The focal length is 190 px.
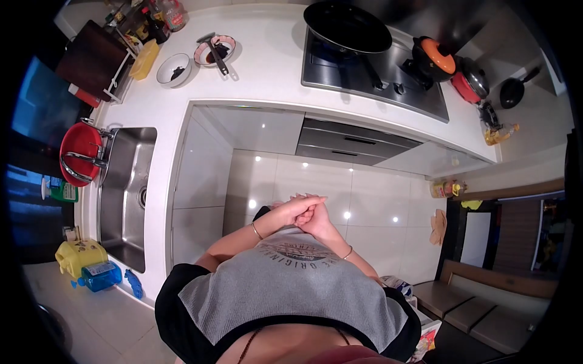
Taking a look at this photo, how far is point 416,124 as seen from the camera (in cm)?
63.1

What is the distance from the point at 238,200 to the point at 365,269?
111.7 cm

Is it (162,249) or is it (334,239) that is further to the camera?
(162,249)

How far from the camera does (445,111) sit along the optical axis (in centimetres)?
65.2

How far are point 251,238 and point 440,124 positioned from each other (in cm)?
88.1

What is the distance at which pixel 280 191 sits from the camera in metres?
1.408

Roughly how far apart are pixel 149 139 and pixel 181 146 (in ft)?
1.242

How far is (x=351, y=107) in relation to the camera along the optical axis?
2.020 feet

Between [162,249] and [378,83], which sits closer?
[378,83]

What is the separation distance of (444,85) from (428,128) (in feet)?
1.070

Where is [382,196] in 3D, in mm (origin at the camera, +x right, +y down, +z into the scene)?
(751, 175, 1454)

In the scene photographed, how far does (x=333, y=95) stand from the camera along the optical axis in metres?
0.613

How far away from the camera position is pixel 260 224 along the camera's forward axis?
41.9 cm

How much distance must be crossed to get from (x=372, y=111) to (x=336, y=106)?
14.1cm

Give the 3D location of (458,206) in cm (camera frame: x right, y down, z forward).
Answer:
(197.5, 37.2, 156.7)

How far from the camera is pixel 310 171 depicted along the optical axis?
144.4cm

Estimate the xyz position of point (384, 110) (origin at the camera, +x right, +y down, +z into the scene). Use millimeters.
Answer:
(339, -245, 616)

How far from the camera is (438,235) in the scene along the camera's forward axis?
1482mm

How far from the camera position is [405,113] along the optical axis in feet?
2.017

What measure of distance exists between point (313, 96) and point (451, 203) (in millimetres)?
2051
